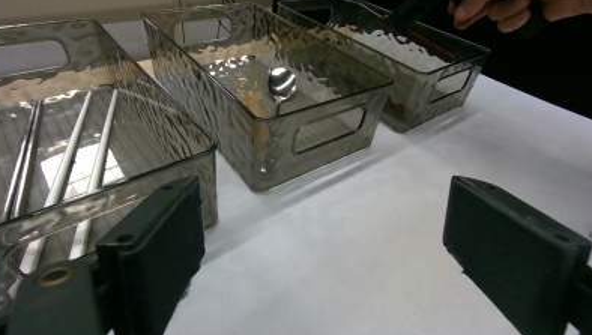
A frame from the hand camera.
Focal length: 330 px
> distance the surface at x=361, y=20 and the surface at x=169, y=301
564 millimeters
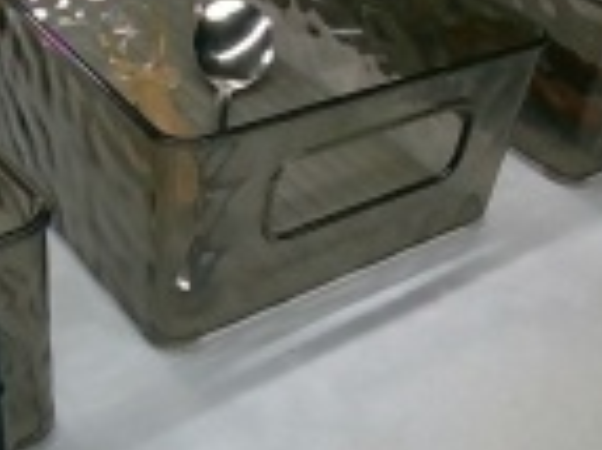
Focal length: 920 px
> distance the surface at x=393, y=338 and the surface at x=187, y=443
81 millimeters
